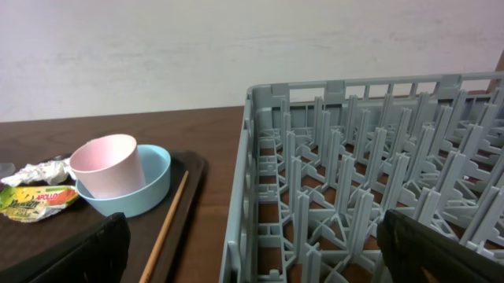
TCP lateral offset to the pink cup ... left by 148 millimetres
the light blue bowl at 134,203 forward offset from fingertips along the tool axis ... 176 millimetres
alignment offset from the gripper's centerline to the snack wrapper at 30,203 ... left by 296 millimetres, down by 148 millimetres
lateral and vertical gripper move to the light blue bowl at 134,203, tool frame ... left by 141 millimetres, down by 127 millimetres
